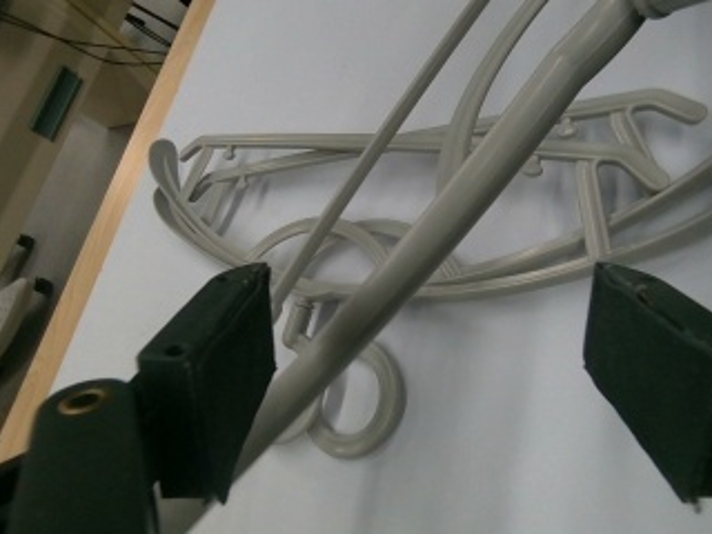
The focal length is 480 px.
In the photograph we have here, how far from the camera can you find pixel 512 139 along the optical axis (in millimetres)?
104

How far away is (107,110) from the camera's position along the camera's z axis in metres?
1.835

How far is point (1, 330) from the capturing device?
5.188ft

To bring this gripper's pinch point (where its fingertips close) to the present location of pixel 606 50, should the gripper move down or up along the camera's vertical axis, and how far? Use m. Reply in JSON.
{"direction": "up", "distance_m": 0.054}

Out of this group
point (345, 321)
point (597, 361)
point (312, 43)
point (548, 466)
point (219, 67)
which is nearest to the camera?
point (597, 361)

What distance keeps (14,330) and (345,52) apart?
1.696 meters

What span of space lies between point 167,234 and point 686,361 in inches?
16.02

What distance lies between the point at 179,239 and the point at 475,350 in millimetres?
273

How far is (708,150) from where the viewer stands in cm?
21.3

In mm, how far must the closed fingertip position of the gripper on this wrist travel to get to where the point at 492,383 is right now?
136

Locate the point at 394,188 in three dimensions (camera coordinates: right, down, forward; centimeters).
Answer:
(2.5, -5.0, 30.5)

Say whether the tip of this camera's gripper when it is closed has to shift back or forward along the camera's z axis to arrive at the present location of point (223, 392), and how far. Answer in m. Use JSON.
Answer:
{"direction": "back", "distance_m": 0.036}

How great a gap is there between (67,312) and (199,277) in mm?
205

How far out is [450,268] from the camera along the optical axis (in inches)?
10.08

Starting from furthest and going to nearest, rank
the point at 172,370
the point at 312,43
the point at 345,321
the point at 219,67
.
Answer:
the point at 219,67 → the point at 312,43 → the point at 345,321 → the point at 172,370

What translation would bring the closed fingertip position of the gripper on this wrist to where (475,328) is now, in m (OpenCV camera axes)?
(0.045, 0.024, 0.131)

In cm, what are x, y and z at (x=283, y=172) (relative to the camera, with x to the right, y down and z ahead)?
(-5.4, -7.2, 36.9)

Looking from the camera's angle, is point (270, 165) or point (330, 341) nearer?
point (330, 341)

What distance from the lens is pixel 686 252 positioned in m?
0.203

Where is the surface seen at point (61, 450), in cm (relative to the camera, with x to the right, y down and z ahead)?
(-3.5, 2.2, 5.8)

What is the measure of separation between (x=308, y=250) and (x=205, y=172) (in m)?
0.180

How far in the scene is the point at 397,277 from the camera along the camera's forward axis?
111 millimetres

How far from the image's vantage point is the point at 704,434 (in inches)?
2.65

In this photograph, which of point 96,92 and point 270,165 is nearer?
point 270,165

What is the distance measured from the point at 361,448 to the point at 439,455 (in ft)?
0.137

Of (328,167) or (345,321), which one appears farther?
(328,167)

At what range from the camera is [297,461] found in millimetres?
271
